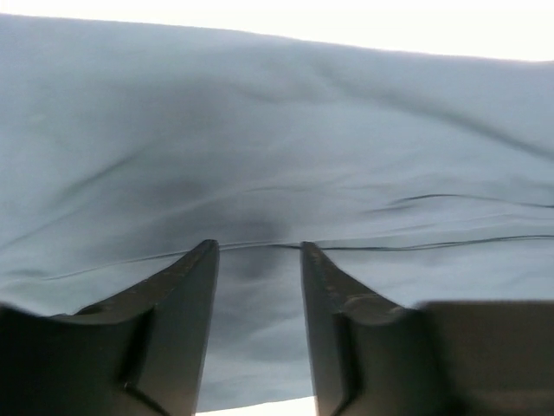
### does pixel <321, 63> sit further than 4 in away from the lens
yes

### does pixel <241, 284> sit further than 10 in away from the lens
no

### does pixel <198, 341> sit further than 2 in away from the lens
yes

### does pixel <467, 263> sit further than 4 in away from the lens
yes

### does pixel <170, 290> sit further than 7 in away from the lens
no

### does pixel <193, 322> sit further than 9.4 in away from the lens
no

